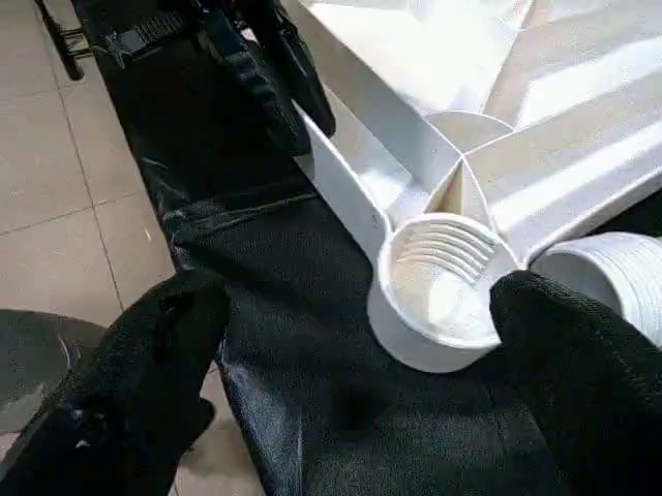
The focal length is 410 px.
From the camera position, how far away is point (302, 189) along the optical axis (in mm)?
284

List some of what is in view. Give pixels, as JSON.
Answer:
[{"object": "corner socket", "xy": [440, 284]}]

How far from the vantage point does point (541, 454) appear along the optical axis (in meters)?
0.202

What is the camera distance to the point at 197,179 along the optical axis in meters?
0.281

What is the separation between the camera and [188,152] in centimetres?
29.4

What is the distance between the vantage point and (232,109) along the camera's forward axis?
32.4 centimetres

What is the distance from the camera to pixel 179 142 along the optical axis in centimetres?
29.9

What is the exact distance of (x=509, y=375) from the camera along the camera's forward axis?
0.223 m

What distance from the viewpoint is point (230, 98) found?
1.081ft
